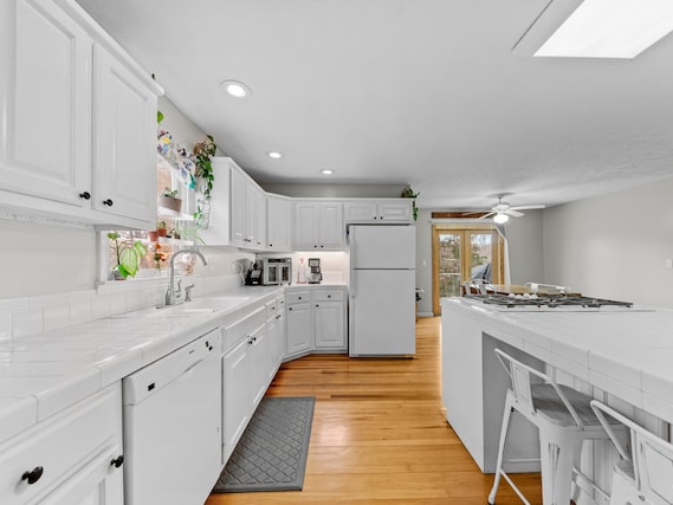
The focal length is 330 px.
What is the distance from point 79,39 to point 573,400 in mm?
2369

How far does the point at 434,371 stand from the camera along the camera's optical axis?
3.58m

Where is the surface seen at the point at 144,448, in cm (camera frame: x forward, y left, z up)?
(107, 61, -63)

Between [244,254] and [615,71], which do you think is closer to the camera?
[615,71]

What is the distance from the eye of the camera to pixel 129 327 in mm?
1432

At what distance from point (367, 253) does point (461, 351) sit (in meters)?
2.19

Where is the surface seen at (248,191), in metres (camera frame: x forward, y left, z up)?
(3.44, 0.90, 0.64)

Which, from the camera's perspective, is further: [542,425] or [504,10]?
[504,10]

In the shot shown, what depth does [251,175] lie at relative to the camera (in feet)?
14.7

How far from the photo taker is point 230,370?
73.6 inches

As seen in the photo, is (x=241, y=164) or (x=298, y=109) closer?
(x=298, y=109)

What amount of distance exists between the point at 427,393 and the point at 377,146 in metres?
2.42

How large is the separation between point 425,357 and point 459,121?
9.29 feet

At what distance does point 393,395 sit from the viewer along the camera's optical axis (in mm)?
2954

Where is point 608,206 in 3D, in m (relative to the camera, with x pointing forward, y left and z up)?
(5.67, -4.88, 0.83)

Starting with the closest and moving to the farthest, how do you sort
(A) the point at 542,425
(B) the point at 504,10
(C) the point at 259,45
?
(A) the point at 542,425, (B) the point at 504,10, (C) the point at 259,45

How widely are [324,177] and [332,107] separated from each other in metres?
2.07

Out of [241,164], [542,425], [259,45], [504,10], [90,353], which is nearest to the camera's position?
[90,353]

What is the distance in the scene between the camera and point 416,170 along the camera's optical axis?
416 centimetres

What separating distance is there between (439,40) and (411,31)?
18cm

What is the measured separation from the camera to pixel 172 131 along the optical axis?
96.0 inches

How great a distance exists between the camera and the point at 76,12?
1176mm

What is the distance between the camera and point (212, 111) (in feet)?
8.41
